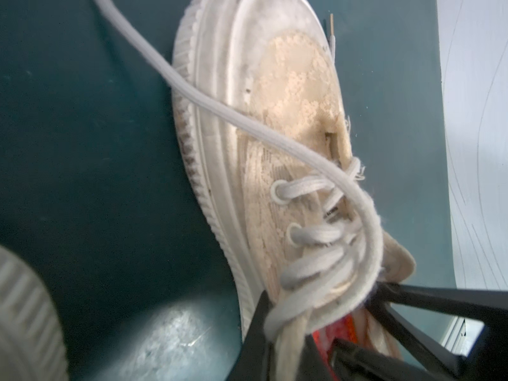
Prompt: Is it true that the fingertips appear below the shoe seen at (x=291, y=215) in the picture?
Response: Yes.

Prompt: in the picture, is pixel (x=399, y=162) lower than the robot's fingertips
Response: No.

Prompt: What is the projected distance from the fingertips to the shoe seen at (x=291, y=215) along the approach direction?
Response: Along the tool axis, the shoe seen at (x=291, y=215) sits beyond the tool tip by 14 millimetres.

